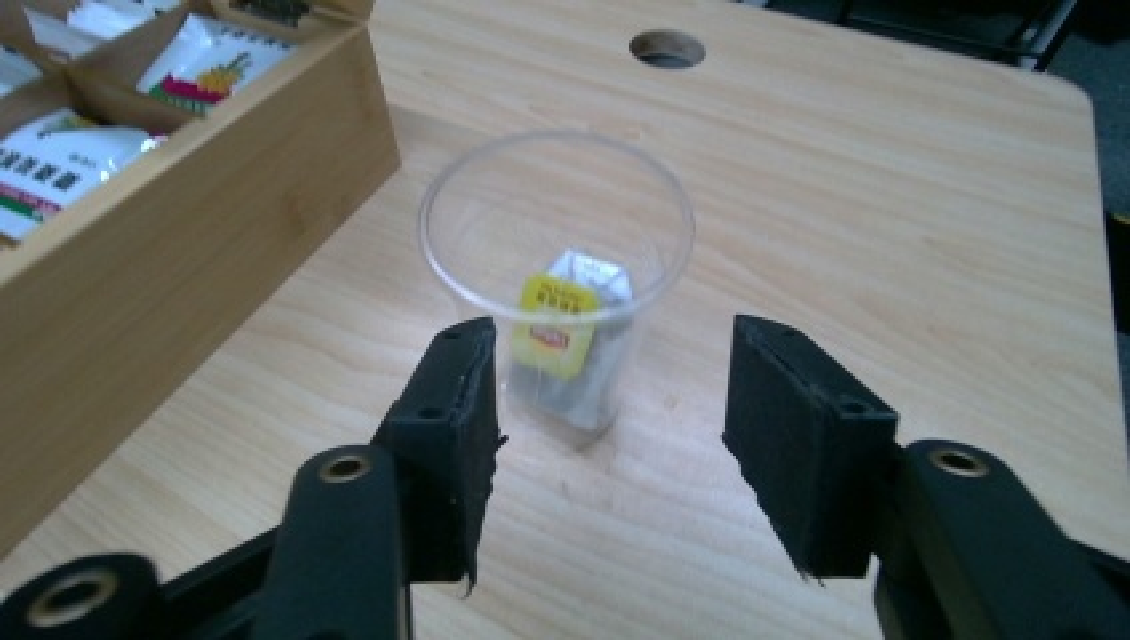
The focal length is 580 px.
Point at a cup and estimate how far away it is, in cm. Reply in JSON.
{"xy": [555, 193], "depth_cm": 17.2}
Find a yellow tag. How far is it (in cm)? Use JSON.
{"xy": [550, 345], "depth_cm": 13.5}
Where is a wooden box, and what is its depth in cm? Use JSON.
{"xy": [142, 273], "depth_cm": 19.2}
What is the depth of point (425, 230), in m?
0.146
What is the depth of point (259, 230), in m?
0.231
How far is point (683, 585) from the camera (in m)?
0.185
